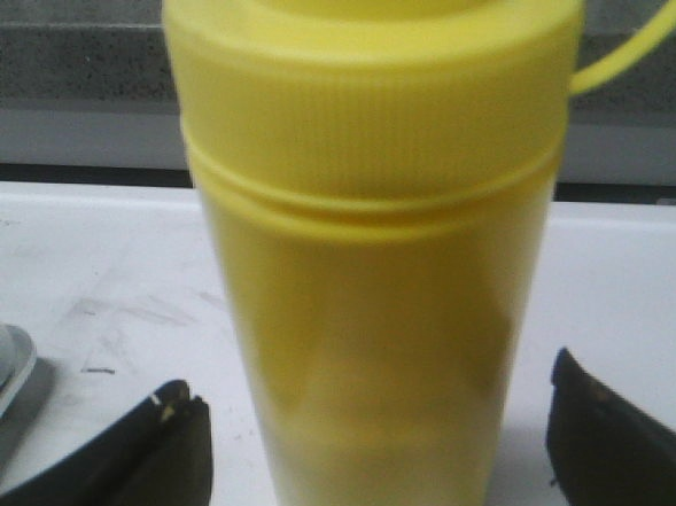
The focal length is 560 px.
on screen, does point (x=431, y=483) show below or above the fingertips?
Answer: below
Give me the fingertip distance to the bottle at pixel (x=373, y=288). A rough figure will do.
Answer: 4 cm
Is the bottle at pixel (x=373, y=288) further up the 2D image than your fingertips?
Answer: yes
